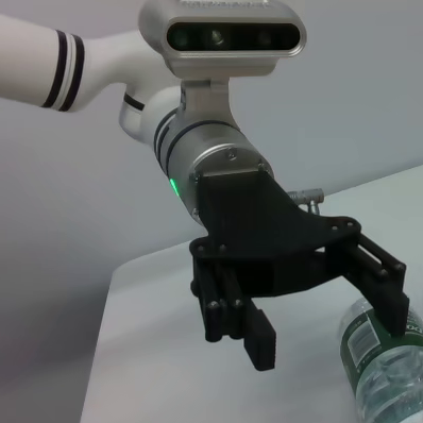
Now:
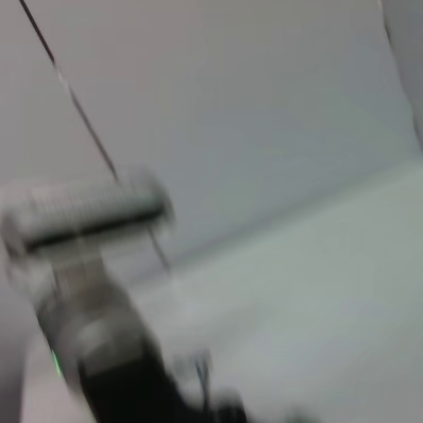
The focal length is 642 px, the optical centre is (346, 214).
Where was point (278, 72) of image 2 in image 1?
[395, 28]
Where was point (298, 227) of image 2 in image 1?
[394, 185]
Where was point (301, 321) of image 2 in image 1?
[395, 251]
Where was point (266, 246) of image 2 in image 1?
[361, 198]
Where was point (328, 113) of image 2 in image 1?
out of view
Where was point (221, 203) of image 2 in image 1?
[320, 155]
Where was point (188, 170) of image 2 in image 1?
[293, 115]
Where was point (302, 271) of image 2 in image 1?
[398, 216]
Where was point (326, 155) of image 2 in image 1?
out of view
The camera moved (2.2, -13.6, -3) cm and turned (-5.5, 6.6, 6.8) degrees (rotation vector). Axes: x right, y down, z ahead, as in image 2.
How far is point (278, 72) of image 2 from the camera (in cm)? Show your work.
In image 1: (395, 28)
Lens distortion: small
Corrected for the turn = (395, 28) rotated by (5.5, -6.6, -6.8) degrees = (295, -41)
Shift in y = -41 − 72 = -113 px
Pixels from centre = -41 − 214 = -255 px
Depth = (focal length × move down − pixels from centre × move ahead) ÷ shift = (642 × (-13.6) − (-255) × (-3)) ÷ (-113) = (-8731.2 − 765) ÷ (-113) = -9496.2 ÷ (-113) = 84.0 cm
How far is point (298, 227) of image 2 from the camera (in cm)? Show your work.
In image 1: (394, 185)
Lens distortion: small
Corrected for the turn = (394, 185) rotated by (5.5, -6.6, -6.8) degrees = (313, 122)
Shift in y = 122 − 227 = -105 px
Pixels from centre = 122 − 214 = -92 px
Depth = (focal length × move down − pixels from centre × move ahead) ÷ shift = (642 × (-13.6) − (-92) × (-3)) ÷ (-105) = (-8731.2 − 276) ÷ (-105) = -9007.2 ÷ (-105) = 85.8 cm
